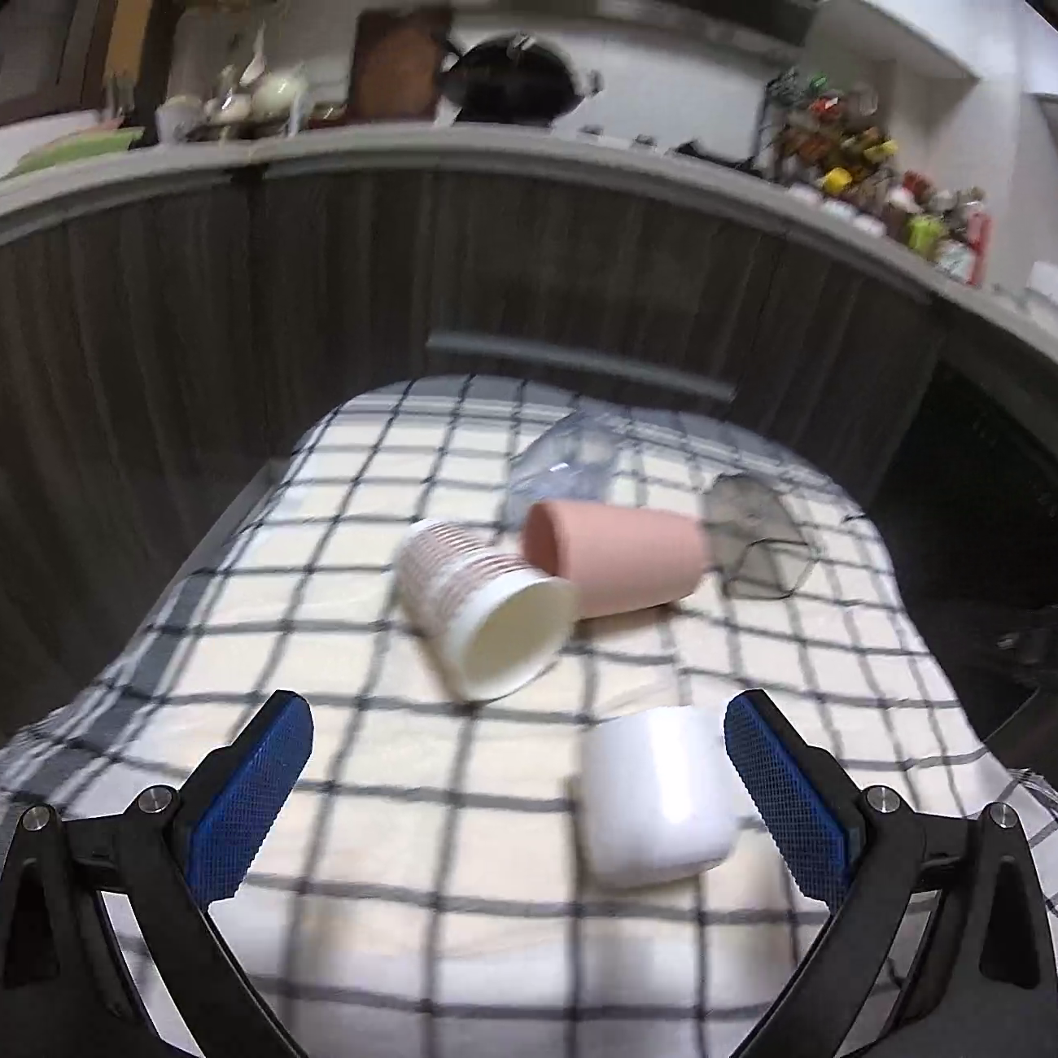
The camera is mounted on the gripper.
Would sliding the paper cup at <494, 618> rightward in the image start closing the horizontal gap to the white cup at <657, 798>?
yes
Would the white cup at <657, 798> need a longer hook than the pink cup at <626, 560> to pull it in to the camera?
no
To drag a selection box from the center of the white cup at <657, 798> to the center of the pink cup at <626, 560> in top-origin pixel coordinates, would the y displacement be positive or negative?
negative
